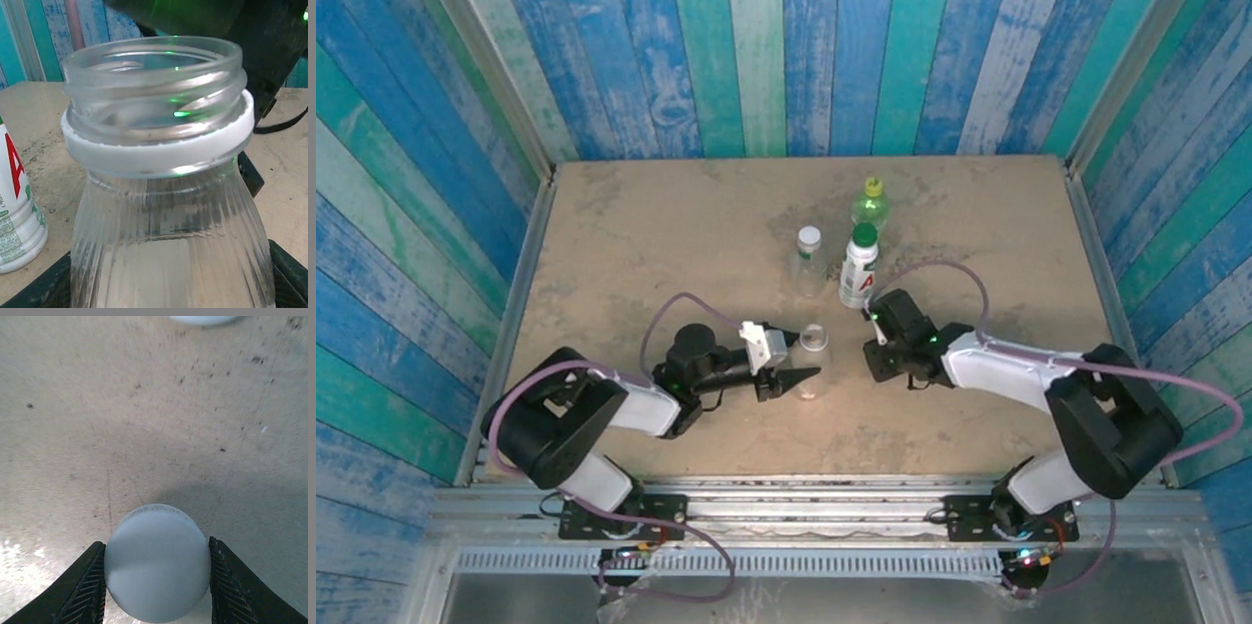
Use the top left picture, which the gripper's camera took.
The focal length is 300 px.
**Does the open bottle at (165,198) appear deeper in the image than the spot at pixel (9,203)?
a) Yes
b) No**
b

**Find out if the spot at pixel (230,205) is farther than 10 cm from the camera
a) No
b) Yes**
a

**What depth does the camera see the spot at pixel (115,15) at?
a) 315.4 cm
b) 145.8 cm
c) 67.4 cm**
c

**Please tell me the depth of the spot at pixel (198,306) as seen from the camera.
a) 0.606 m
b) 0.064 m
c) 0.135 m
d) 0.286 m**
b

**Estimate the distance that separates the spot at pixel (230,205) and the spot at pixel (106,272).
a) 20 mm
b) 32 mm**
b

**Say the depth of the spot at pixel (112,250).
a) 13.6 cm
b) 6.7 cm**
b

